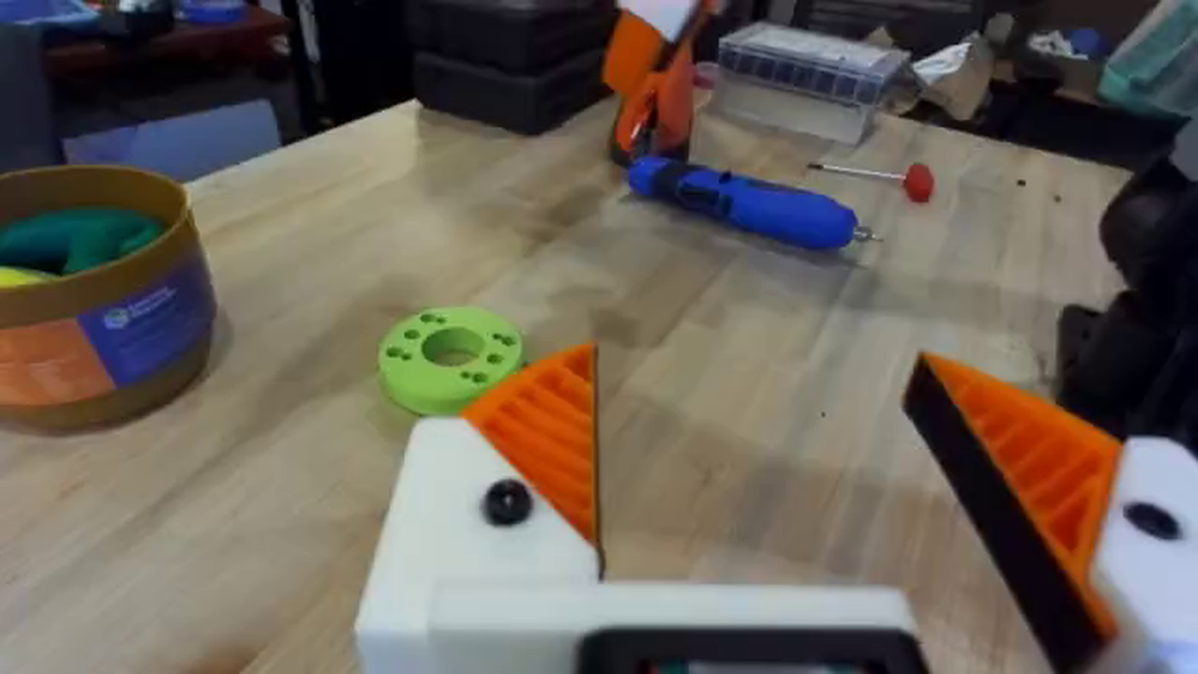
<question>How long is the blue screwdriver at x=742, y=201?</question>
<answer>8.1 inches</answer>
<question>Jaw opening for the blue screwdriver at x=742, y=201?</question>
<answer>1.7 inches</answer>
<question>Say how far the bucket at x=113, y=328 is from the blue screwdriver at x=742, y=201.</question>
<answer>17.9 inches</answer>
